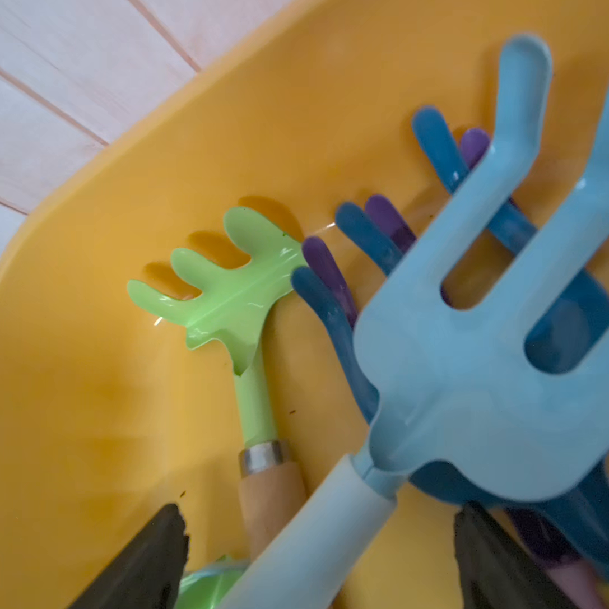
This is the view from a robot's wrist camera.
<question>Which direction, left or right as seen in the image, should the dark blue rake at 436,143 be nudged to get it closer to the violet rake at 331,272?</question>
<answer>Left.</answer>
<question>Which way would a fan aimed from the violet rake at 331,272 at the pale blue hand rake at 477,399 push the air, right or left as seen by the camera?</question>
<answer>Right.</answer>
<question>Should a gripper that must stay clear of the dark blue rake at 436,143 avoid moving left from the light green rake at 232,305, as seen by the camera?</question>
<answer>No.</answer>
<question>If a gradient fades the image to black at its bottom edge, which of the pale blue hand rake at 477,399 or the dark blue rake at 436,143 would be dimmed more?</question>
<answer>The pale blue hand rake.</answer>
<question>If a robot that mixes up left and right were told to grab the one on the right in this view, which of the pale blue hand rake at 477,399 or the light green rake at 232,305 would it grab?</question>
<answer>The light green rake.</answer>
